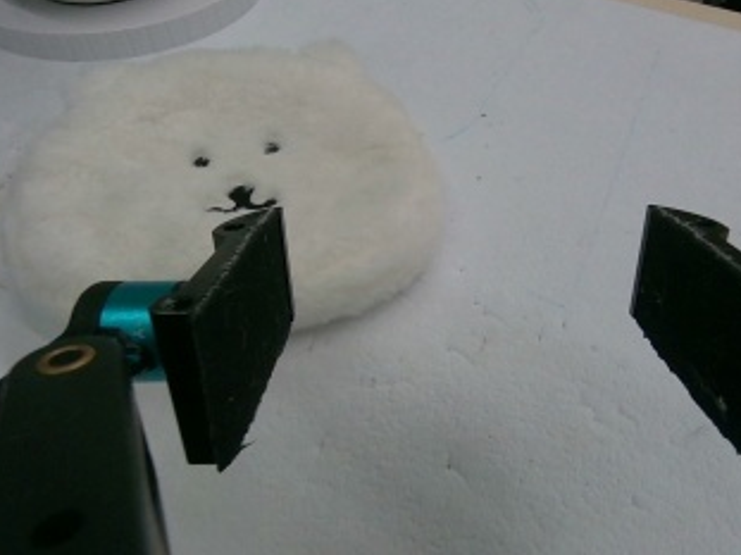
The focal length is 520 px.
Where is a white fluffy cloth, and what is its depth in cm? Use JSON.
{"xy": [191, 125], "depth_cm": 19.6}
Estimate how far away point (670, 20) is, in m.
0.318
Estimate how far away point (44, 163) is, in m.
0.175
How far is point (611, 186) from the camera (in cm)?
22.3
